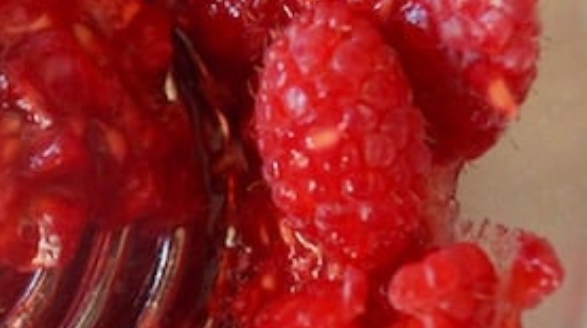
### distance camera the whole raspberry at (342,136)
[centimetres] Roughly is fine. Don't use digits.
nineteen centimetres

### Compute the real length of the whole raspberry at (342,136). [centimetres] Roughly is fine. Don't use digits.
two centimetres

